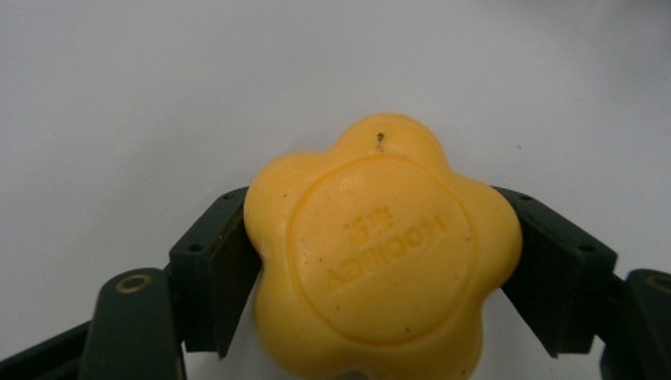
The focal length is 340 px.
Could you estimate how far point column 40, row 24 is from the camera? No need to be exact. 13 centimetres
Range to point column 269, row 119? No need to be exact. 12 centimetres
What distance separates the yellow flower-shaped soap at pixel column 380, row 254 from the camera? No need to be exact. 7 centimetres
